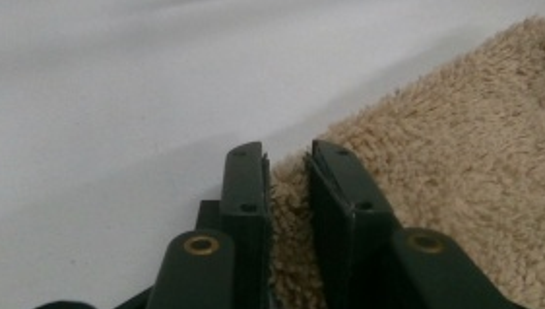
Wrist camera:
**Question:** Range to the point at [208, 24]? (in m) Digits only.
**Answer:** 0.136

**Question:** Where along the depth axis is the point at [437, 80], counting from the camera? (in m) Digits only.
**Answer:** 0.128

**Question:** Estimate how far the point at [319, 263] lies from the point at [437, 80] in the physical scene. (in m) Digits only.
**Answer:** 0.071

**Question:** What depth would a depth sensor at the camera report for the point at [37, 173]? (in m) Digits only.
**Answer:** 0.102

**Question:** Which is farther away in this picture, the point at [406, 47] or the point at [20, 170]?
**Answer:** point at [406, 47]

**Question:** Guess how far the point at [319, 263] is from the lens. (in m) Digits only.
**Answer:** 0.089

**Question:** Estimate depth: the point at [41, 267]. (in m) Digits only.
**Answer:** 0.093

